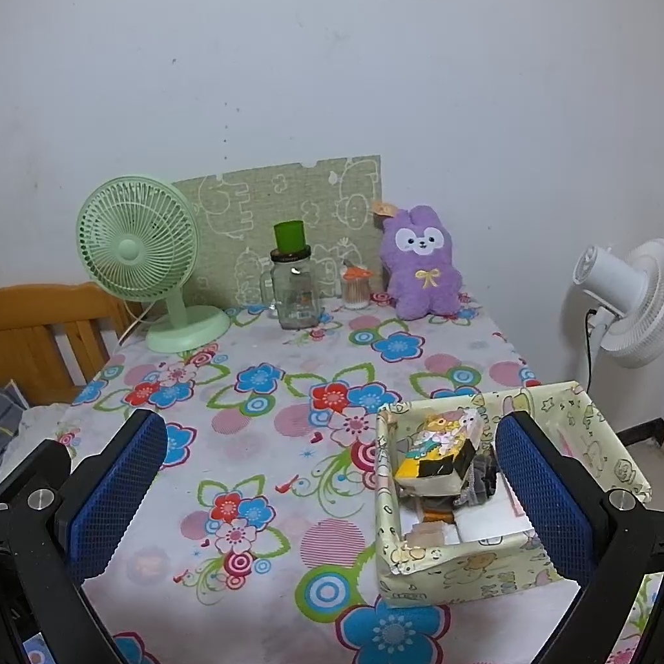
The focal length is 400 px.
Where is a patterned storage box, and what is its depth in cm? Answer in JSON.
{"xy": [514, 562], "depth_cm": 19.4}
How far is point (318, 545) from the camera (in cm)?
30.7
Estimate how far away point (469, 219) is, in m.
0.783
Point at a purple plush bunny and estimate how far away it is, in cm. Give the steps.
Location: (424, 285)
Opposite edges: (389, 270), (451, 256)
Size in the image = sqrt((451 - 389)^2 + (270 - 256)^2) = 64 px
Actual size: about 11.6 cm
Depth = focal length * actual size / size in the image = 400 * 11.6 / 64 = 72.5 cm
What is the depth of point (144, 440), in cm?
9.5
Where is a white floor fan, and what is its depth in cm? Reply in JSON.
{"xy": [643, 293], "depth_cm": 62.5}
